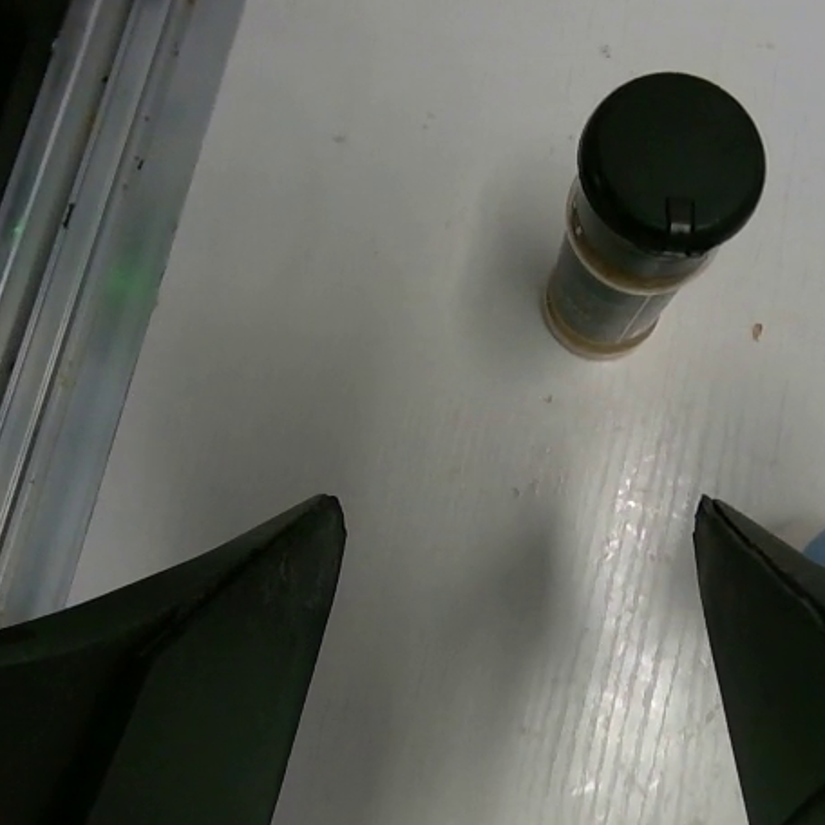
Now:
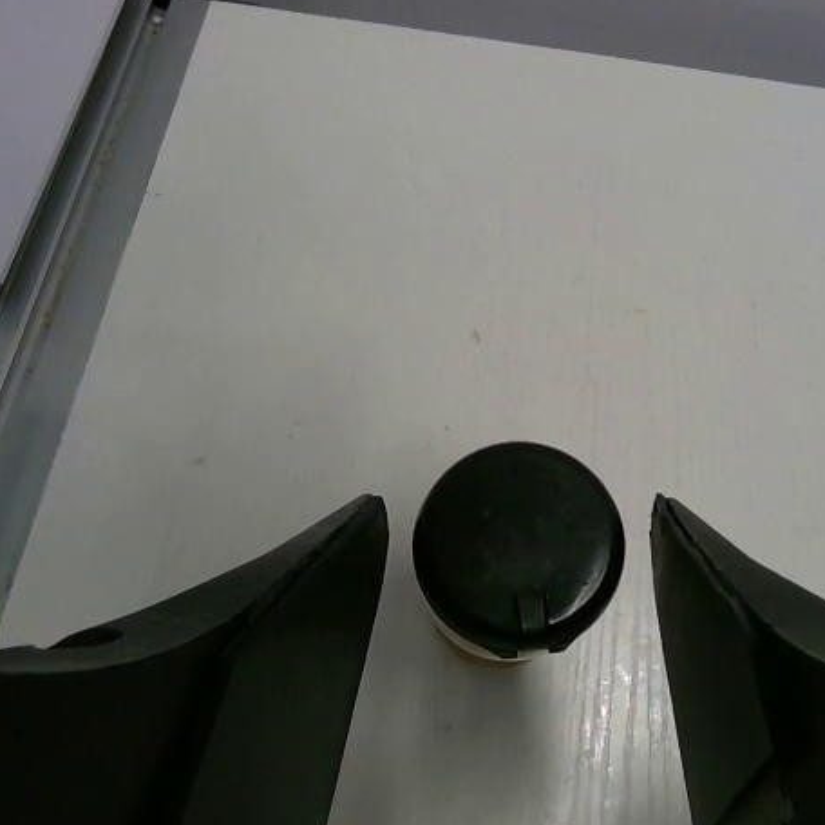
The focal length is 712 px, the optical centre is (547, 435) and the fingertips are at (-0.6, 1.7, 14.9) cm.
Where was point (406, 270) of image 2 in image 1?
out of view
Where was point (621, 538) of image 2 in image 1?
[762, 174]
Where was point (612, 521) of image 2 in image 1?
[758, 155]
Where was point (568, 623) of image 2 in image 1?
[709, 232]
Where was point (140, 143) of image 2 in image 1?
out of view
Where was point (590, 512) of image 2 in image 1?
[740, 142]
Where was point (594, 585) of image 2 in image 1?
[735, 204]
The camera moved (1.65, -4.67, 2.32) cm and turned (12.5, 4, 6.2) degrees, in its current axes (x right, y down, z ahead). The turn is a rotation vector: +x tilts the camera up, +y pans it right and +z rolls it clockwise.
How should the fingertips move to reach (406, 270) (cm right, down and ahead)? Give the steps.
In image 1: out of view, so can't triangulate
Estimated depth ≈ 27.2 cm
Right of the camera = (x − centre x) × depth ÷ focal length = (406 − 547) × 27.2 ÷ 712 = -5.4 cm
Down from the camera = (y − centre y) × depth ÷ focal length = (270 − 435) × 27.2 ÷ 712 = -6.3 cm
From the fingertips = (right, down, depth) − fingertips = (-5.4, -6.3, 27.2) − (-0.6, 1.7, 14.9) = (-4.8, -8.0, 12.3) cm
If I closed now, would that point be between the fingertips? no
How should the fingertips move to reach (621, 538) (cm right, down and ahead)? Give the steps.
In image 1: (762, 174)
Lens distortion: small
Without the rotation = (762, 174) rotated by (-12.5, -4, -6.2) degrees = (679, 325)
Shift in y = 325 − 538 = -213 px
Pixels from centre = 325 − 435 = -110 px
Depth = (focal length × move down − pixels from centre × move ahead) ÷ shift = (712 × (-4.67) − (-110) × 2.32) ÷ (-213) = (-3325.04 − (-255.2)) ÷ (-213) = -3069.84 ÷ (-213) = 14.4 cm
Right of the camera = (x − centre x) × depth ÷ focal length = (621 − 547) × 14.4 ÷ 712 = 1.5 cm
Down from the camera = (y − centre y) × depth ÷ focal length = (538 − 435) × 14.4 ÷ 712 = 2.1 cm
From the fingertips = (right, down, depth) − fingertips = (1.5, 2.1, 14.4) − (-0.6, 1.7, 14.9) = (2.1, 0.4, -0.5) cm
If I closed now, would that point be between the fingertips? maybe
